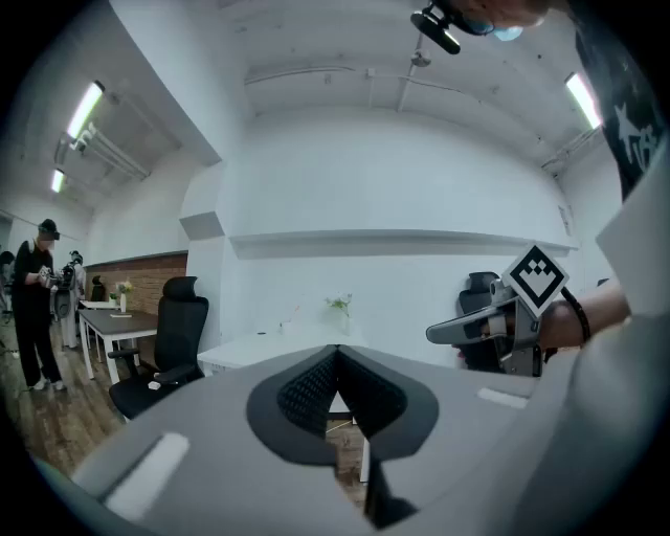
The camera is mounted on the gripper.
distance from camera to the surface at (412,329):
108.1 centimetres
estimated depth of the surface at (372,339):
107.6 centimetres
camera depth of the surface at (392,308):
111.4 centimetres
